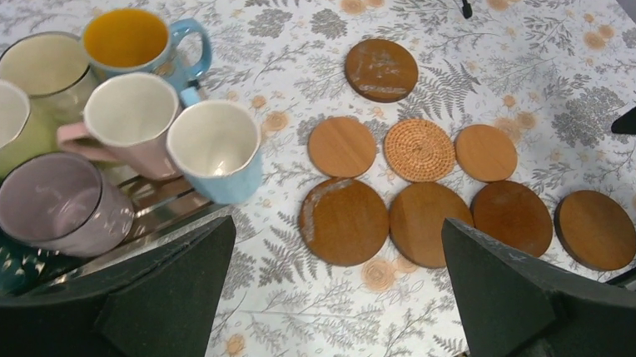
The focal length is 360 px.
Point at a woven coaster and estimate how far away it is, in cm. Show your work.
Position in the image: (419, 154)
Edges: (385, 150), (454, 150)
Span in pixels = 454 - 385 = 69 px
Real span: about 9.7 cm
Distance = focal length * real span / span in pixels = 360 * 9.7 / 69 = 50.6 cm
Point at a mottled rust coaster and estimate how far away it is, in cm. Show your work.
Position in the image: (344, 218)
Edges: (300, 222), (388, 222)
Span in pixels = 388 - 300 = 88 px
Real span: about 10.7 cm
Distance = focal length * real span / span in pixels = 360 * 10.7 / 88 = 43.8 cm
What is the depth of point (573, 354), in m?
0.066
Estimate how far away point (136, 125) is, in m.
0.383
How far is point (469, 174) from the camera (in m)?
0.485
